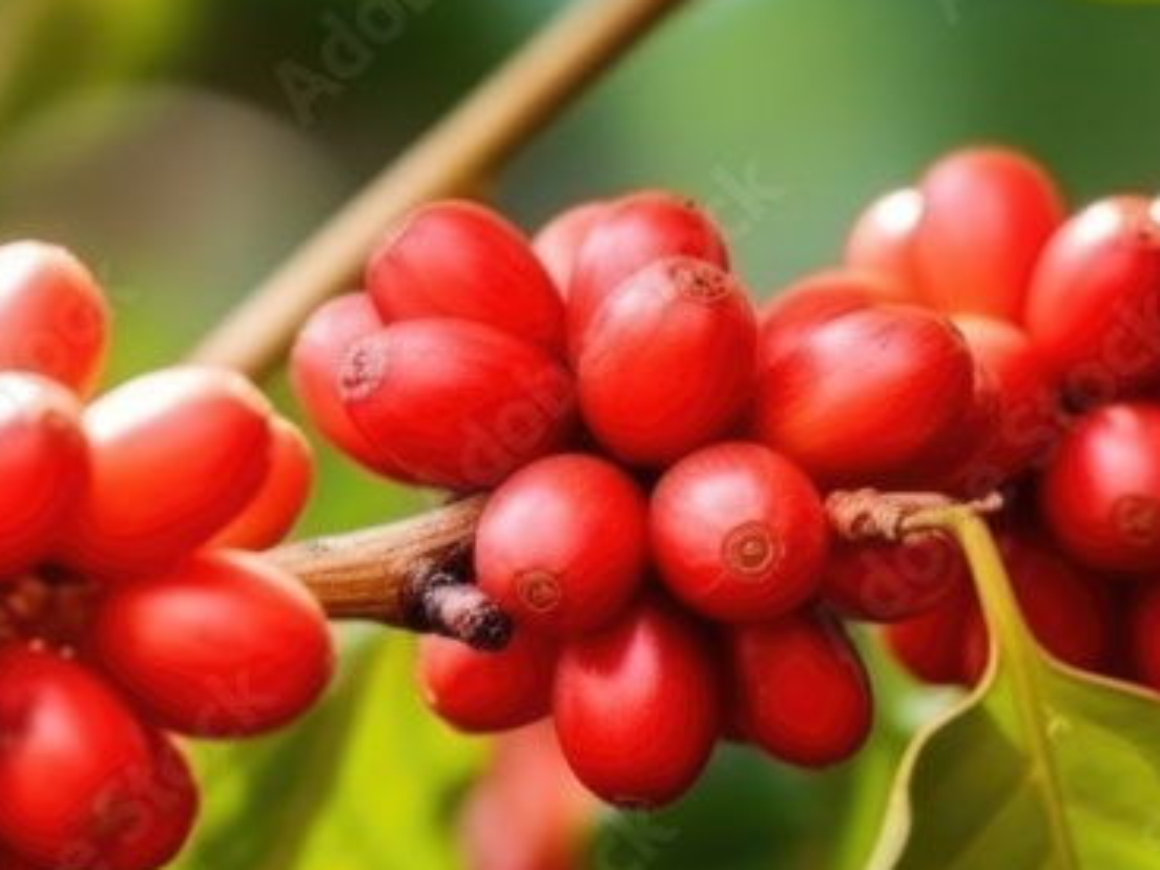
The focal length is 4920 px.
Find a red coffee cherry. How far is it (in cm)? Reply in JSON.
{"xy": [215, 644], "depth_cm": 29.6}
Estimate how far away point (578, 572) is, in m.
0.300
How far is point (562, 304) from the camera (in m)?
0.316
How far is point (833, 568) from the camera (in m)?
0.308
